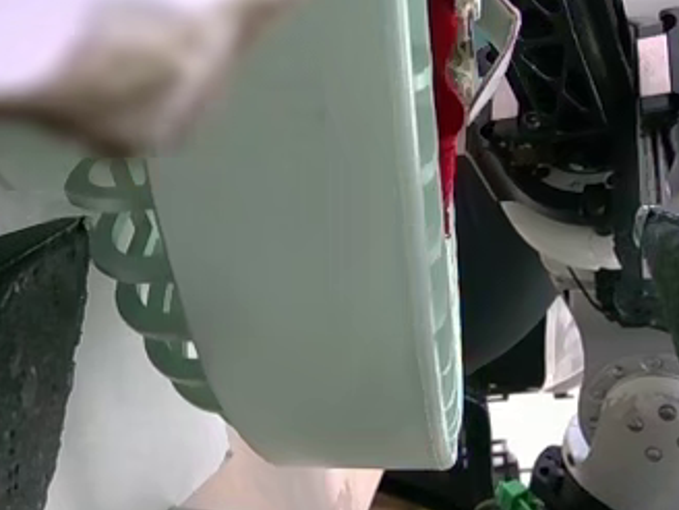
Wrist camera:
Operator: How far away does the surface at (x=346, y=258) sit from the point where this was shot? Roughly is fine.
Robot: 8 centimeters
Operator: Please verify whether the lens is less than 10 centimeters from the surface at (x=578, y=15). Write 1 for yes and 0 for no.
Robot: 0
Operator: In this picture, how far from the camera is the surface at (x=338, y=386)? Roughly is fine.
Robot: 9 centimeters
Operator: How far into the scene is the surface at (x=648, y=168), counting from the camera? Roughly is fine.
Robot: 19 centimeters
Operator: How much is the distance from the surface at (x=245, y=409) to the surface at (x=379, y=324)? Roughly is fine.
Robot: 2 centimeters
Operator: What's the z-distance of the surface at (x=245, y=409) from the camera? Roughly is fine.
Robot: 10 centimeters
